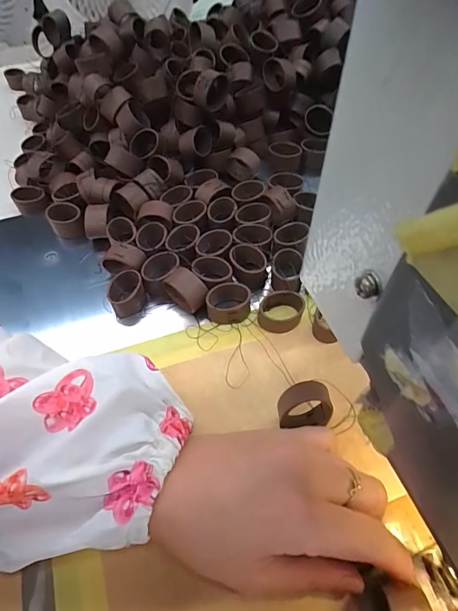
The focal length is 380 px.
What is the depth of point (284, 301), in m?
0.262
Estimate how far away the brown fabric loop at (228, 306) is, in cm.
27.5
